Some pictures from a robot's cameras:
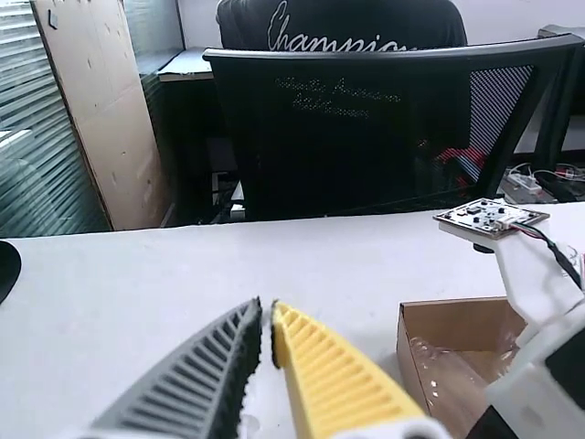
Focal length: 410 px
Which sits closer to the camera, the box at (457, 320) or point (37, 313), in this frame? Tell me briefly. the box at (457, 320)
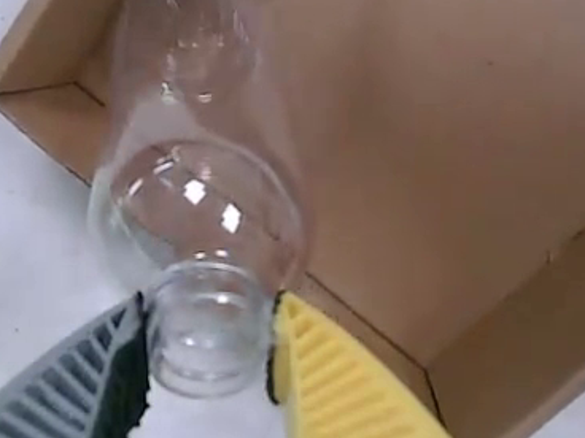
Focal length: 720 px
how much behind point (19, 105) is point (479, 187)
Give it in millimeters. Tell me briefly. Depth difference is 30 mm.
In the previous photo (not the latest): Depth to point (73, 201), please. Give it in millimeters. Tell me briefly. 1151 mm, roughly.
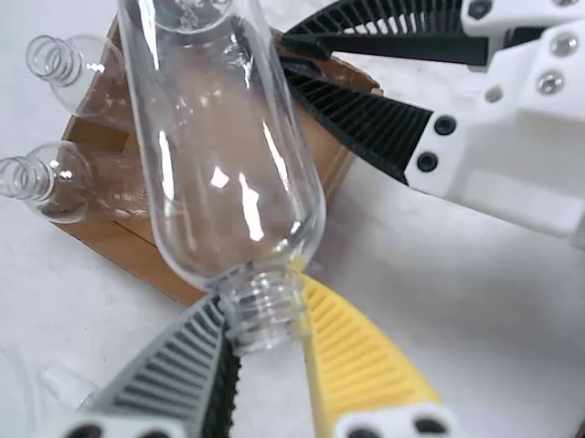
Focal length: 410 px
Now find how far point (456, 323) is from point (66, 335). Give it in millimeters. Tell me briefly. I'd say 286 mm.
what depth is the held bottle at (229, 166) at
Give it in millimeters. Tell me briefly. The held bottle at (229, 166) sits about 121 mm away.
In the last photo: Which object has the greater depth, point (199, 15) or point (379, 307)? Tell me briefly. Point (379, 307) lies farther out.
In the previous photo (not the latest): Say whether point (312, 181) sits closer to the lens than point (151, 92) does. No
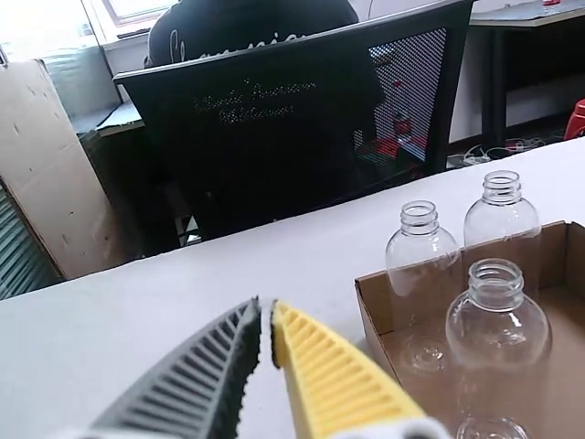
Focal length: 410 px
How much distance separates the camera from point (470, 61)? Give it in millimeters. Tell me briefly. 2324 mm from the camera.
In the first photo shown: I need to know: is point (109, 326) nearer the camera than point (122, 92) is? Yes
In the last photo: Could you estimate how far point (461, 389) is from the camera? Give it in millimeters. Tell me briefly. It's about 206 mm away.
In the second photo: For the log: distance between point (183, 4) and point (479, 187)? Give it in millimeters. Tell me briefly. Best guess: 102 mm.
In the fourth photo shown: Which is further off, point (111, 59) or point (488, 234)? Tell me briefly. Farther: point (111, 59)
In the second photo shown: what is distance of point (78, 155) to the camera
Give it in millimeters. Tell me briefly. I'd say 193 mm.
